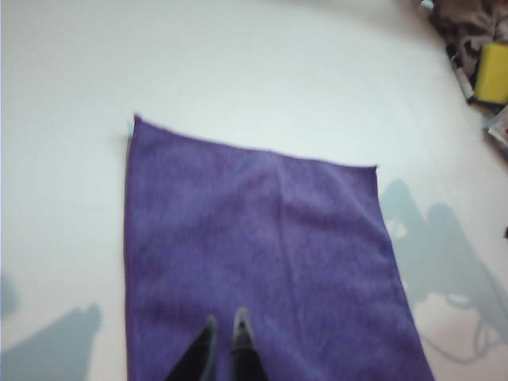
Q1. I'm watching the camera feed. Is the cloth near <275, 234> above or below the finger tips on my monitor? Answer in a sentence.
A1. In the 2D image, the cloth near <275, 234> is above the finger tips.

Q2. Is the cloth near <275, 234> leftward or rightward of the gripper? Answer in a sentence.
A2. Relative to the gripper, the cloth near <275, 234> is on the right.

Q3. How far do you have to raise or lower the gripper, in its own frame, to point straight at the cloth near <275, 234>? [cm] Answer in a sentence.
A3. The TCP, moving up or down in gripper coordinates to center on the cloth near <275, 234>, needs to go 12.7 centimetres down.

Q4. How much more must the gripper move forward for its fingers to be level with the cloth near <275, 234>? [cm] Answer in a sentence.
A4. Measured along the approach axis, the fingertips are short of the cloth near <275, 234> by 22.1 centimetres.

